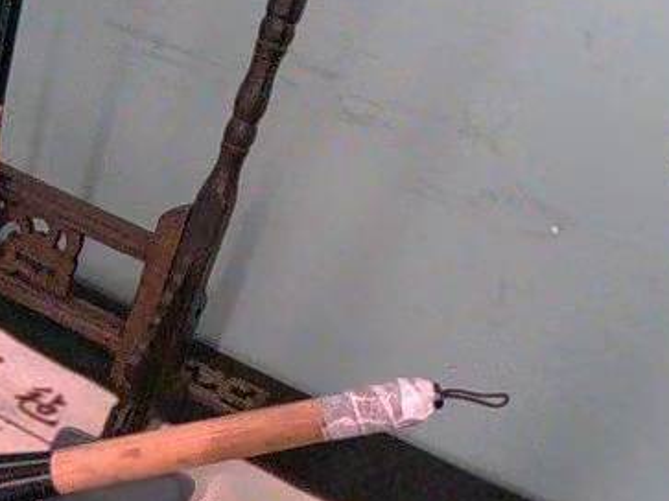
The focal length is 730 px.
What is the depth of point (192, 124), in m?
0.421
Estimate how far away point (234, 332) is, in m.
0.462
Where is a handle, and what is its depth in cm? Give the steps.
Location: (397, 404)
Edges: (53, 474), (435, 396)
Size in the image = sqrt((435 - 53)^2 + (474 - 396)^2) = 390 px
Actual size ≈ 11.4 cm
Distance = focal length * actual size / size in the image = 730 * 11.4 / 390 = 21.3 cm
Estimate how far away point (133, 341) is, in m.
0.316
